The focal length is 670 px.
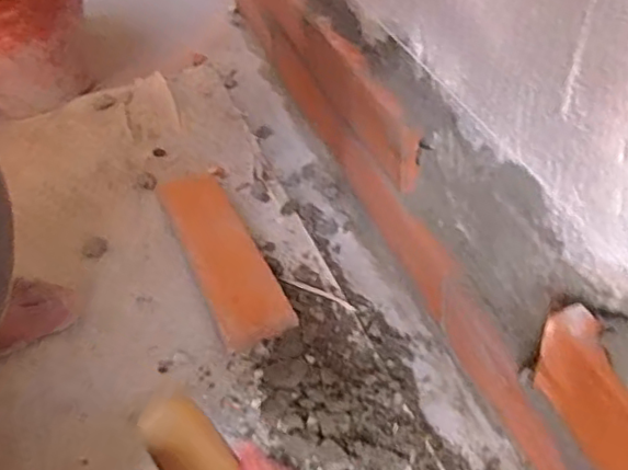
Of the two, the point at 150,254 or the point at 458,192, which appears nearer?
the point at 458,192

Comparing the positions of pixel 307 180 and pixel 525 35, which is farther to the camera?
pixel 307 180

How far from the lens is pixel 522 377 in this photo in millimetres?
400

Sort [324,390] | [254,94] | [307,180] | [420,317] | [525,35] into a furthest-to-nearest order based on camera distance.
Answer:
[254,94] > [307,180] > [420,317] > [324,390] > [525,35]

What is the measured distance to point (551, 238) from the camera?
0.388m

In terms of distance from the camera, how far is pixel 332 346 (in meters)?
0.511

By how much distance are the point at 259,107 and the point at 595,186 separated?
1.782ft

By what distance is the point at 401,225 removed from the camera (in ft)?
1.796

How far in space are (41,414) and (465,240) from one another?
1.129 feet

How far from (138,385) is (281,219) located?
0.696 ft

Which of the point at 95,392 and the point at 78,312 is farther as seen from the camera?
the point at 78,312

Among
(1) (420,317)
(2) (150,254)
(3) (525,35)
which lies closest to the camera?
(3) (525,35)

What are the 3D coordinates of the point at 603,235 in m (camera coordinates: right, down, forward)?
(0.147, 0.000, 0.341)

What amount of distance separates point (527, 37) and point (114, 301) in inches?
15.54

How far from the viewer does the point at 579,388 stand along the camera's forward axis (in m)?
0.339

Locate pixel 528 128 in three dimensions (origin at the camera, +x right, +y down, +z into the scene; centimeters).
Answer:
(12.1, -5.9, 37.9)

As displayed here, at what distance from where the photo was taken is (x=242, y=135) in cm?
76.5

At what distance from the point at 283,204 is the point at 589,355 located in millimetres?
379

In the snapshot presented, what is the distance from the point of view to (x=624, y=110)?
11.88 inches

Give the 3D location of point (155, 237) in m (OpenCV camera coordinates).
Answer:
(-0.150, 0.002, 0.630)

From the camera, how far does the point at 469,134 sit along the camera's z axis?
45.2 centimetres

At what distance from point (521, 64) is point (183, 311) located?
0.329 meters

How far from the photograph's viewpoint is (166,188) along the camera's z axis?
2.241 feet
